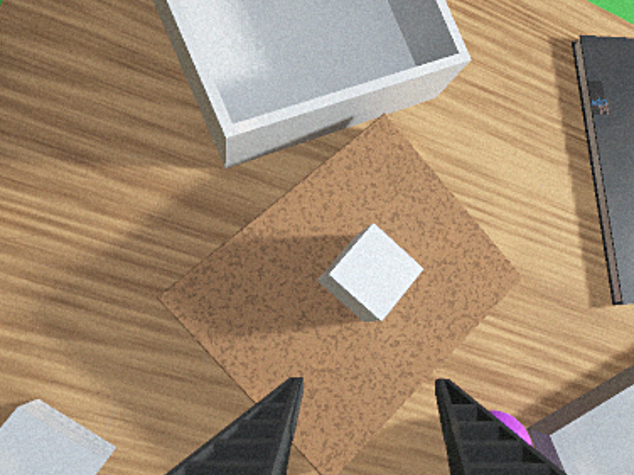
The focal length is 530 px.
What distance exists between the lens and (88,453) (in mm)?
230

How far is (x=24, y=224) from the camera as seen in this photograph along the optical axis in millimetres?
265

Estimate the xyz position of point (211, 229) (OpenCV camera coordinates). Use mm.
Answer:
(-53, -4, 279)

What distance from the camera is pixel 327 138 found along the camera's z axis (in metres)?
0.298

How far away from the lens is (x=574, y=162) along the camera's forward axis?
32.5 centimetres

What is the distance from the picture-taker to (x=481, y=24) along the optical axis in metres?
0.329

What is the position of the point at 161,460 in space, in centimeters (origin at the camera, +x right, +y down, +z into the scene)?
(-7.3, 10.6, 25.7)

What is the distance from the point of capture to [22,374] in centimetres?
25.4

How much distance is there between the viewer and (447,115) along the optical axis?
0.314 meters

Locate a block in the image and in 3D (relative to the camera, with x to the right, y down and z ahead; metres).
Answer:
(370,275), at (0.024, 0.017, 0.230)

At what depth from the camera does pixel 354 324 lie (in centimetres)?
25.7

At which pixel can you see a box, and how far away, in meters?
(312, 330), 0.253 meters
